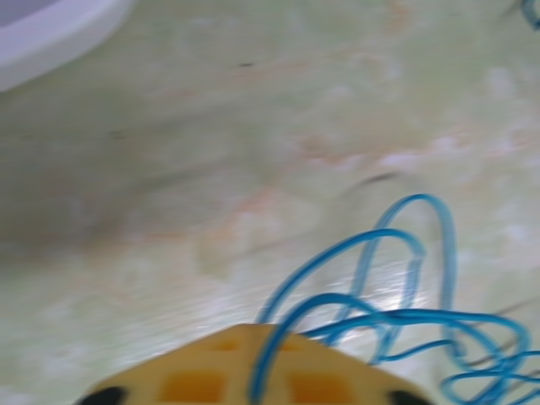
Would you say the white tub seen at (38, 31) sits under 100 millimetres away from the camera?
yes
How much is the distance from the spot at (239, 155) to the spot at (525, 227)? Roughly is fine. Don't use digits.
one hundred thirty-four millimetres
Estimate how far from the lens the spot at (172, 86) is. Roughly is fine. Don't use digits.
one hundred forty-five millimetres
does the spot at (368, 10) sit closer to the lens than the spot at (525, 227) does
yes
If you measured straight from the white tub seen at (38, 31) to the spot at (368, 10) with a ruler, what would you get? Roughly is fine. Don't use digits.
one hundred twenty-seven millimetres
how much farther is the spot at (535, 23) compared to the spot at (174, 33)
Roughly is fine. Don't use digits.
forty millimetres
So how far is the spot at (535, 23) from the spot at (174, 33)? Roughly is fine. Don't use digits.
one hundred fifty-six millimetres
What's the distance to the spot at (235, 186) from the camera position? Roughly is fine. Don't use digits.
one hundred fifty-five millimetres
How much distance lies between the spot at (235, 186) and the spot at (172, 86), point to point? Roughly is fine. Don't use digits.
forty-two millimetres
